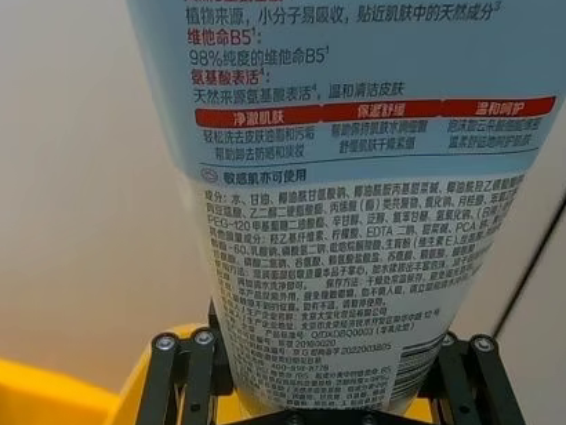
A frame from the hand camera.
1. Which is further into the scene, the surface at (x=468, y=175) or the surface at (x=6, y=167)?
The surface at (x=6, y=167)
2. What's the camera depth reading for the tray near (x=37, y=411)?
13.4 in
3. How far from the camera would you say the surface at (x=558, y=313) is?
11.2 in
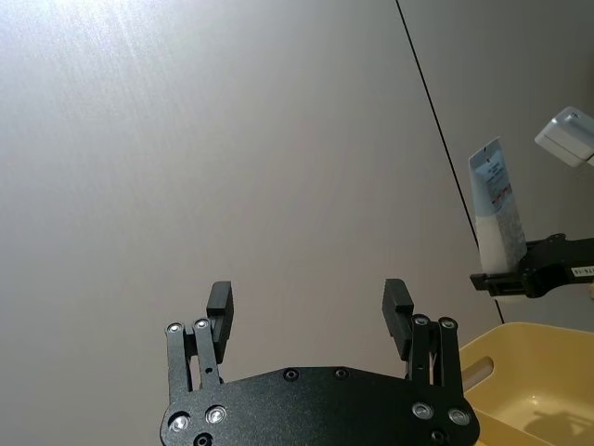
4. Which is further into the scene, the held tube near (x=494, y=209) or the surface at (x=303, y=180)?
The surface at (x=303, y=180)
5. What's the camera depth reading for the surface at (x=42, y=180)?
15.0 in
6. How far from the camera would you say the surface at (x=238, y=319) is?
17.1 in
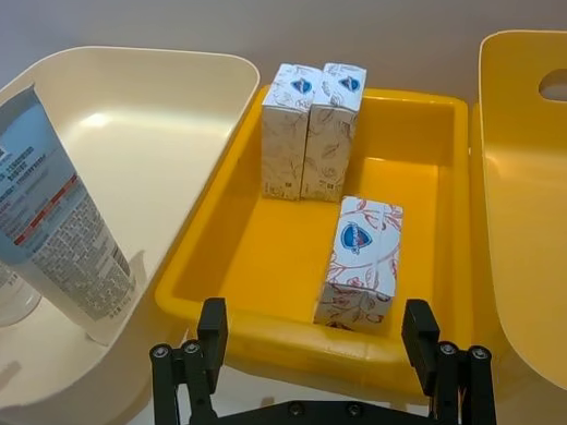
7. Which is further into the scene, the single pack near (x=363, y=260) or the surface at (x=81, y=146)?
The surface at (x=81, y=146)
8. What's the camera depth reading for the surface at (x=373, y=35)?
14.8 in
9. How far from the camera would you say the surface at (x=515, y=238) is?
13.7 in
